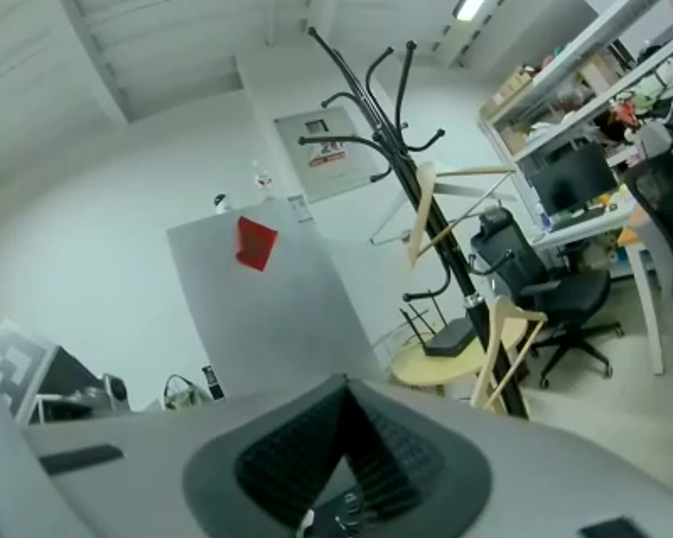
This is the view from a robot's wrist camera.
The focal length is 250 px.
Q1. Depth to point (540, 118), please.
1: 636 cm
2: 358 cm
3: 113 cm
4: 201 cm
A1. 4

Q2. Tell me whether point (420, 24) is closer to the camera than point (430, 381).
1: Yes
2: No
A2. 2

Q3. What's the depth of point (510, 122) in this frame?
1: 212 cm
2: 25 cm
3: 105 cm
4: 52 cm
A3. 1

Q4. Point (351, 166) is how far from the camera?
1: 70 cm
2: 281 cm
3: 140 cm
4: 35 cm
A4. 3

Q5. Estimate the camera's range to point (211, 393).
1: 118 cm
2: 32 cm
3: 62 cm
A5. 1

